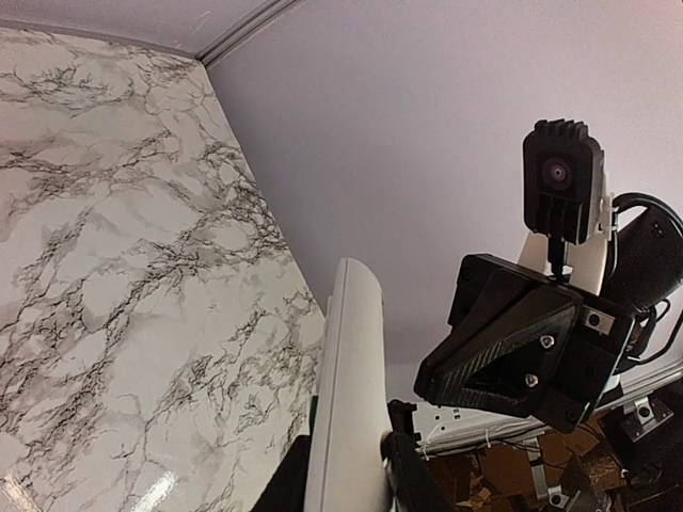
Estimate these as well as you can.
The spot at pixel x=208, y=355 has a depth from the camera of 40.9 cm.
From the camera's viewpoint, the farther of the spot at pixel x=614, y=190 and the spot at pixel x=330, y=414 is the spot at pixel x=614, y=190.
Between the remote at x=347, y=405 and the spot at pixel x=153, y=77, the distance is 60.2 cm.
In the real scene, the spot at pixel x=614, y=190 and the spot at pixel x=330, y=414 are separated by 67.3 cm, point to point.
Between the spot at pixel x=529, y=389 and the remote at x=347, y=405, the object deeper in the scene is the spot at pixel x=529, y=389.
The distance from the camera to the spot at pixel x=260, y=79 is 64.4 cm.
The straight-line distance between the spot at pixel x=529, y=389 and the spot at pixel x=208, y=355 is 36.9 cm.
